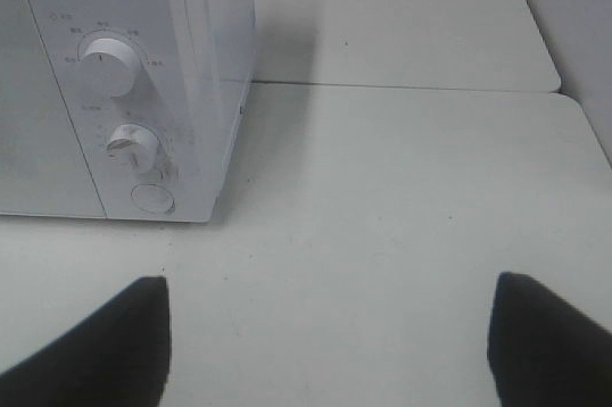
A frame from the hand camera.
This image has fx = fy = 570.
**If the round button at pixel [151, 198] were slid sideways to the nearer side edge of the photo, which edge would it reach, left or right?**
Left

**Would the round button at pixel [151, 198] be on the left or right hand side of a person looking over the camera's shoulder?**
Left

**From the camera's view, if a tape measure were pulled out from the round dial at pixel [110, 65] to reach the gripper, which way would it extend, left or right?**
Right

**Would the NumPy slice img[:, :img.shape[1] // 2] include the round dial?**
Yes

